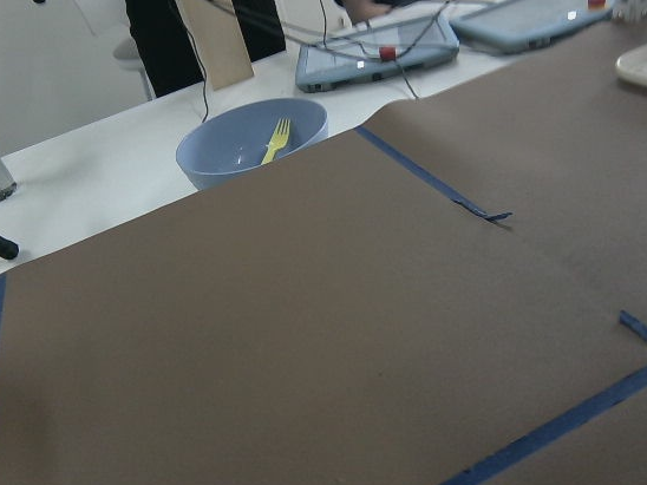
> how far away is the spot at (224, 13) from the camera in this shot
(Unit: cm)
Somewhere near 104.3 centimeters.
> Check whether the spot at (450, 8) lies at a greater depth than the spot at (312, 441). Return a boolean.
True
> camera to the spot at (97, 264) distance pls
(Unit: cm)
50.9 centimeters, roughly.
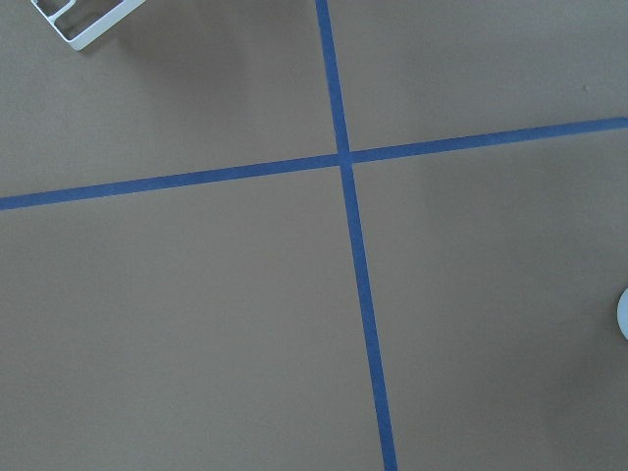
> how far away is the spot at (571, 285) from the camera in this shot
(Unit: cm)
Somewhere near 36.1 centimeters.
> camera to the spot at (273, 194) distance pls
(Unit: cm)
36.5 centimeters, roughly.
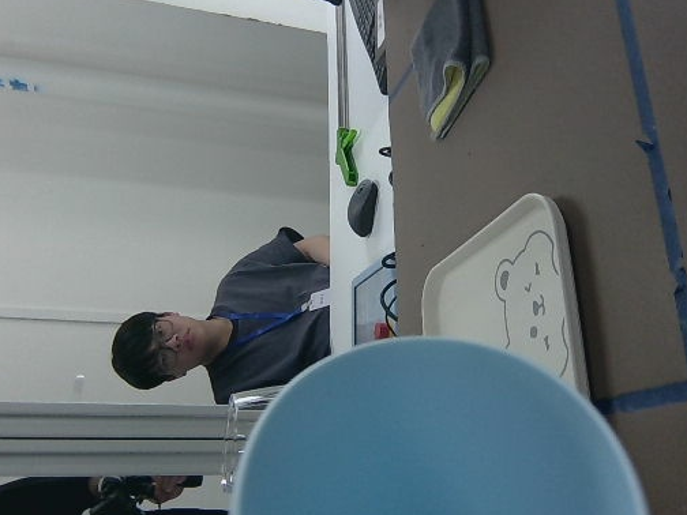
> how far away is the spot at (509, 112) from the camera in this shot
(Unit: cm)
Somewhere near 54.4 centimeters.
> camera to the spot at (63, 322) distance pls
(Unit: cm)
244.4 centimeters, roughly.
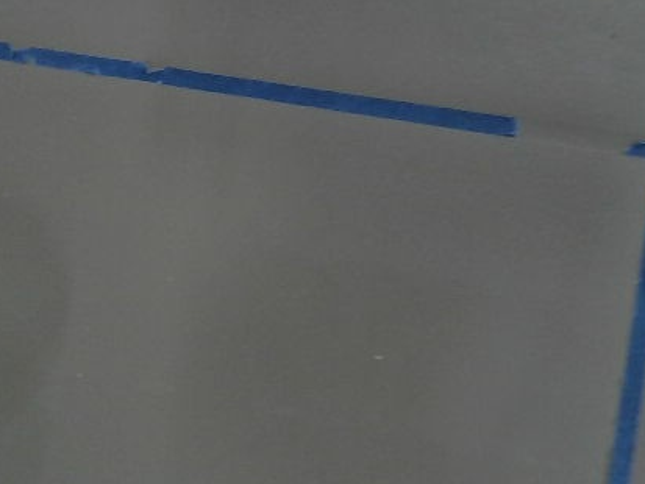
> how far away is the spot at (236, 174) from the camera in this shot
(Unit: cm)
Somewhere near 37.7 centimeters.
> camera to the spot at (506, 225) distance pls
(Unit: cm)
35.5 centimeters, roughly.
